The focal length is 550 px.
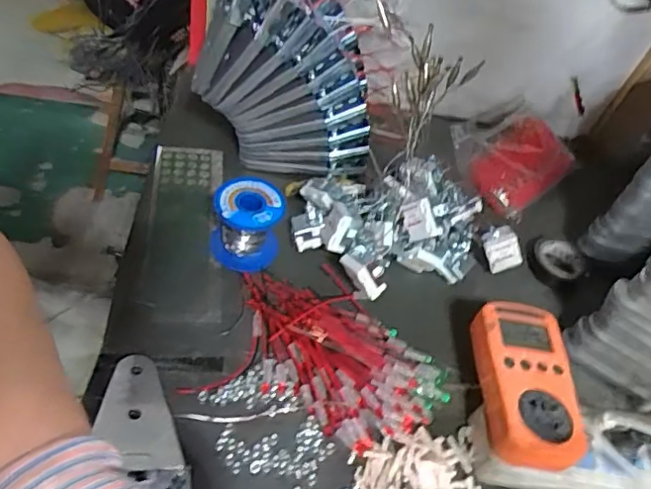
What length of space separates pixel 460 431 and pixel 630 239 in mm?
284

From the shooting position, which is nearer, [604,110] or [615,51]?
[615,51]

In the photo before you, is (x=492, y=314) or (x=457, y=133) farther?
(x=457, y=133)

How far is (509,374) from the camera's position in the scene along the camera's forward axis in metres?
0.424

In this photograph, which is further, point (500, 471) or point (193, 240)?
point (193, 240)

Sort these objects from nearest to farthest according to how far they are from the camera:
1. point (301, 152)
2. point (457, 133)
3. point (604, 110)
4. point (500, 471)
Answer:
1. point (500, 471)
2. point (301, 152)
3. point (457, 133)
4. point (604, 110)

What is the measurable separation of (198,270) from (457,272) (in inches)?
9.81

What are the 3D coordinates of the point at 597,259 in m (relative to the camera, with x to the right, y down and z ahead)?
(0.296, 0.017, 0.604)

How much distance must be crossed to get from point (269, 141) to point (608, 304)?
358mm

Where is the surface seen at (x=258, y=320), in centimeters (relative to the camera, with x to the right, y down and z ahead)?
(-5.7, 6.5, 47.7)

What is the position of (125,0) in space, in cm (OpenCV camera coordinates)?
(-37.7, -45.9, 104.4)

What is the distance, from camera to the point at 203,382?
0.433 m

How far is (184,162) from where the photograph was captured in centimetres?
58.9

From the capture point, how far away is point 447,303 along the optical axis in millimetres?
540

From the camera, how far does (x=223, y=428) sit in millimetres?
413

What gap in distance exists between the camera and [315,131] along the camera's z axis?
56.2 centimetres

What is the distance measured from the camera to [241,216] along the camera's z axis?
478mm

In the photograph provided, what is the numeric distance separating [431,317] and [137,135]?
1409mm

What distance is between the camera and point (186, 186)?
0.564 meters

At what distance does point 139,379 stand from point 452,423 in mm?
251

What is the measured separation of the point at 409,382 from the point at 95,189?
4.280ft

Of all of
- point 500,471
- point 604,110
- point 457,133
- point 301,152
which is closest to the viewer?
point 500,471

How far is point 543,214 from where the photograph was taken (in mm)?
717
